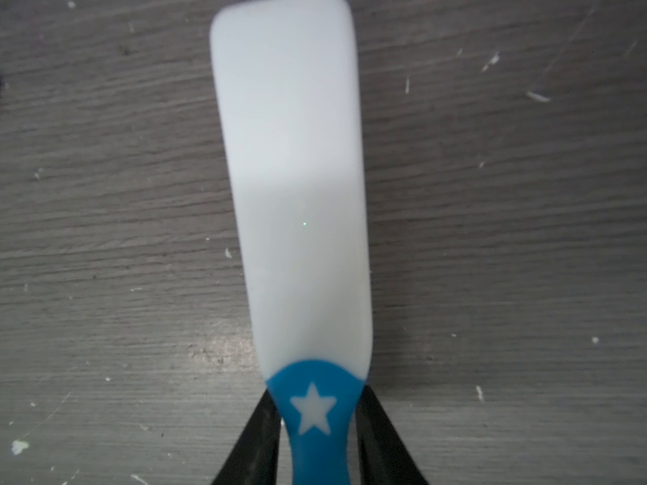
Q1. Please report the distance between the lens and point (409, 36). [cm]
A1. 8.5 centimeters

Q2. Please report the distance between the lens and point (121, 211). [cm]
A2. 10.4 centimeters

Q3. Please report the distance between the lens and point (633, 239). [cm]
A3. 8.7 centimeters

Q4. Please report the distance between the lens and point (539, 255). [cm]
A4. 9.1 centimeters

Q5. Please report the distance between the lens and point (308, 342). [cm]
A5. 7.7 centimeters

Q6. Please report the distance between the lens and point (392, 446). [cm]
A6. 6.8 centimeters

